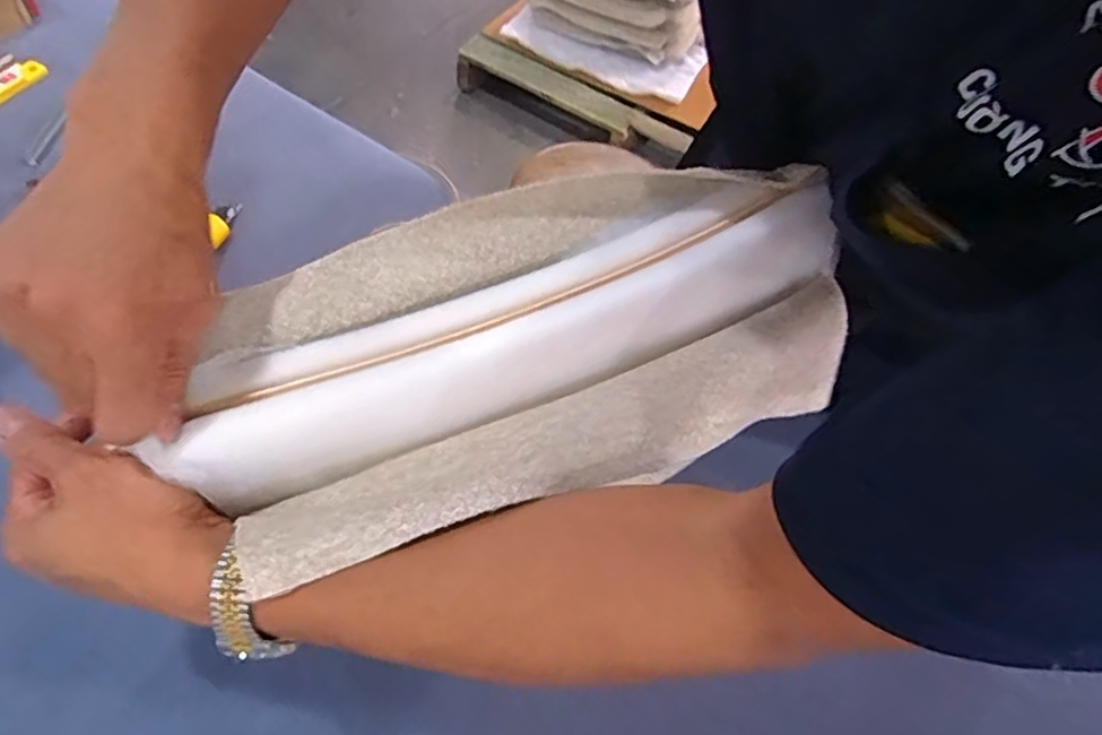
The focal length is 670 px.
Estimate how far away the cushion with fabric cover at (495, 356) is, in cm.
34.9
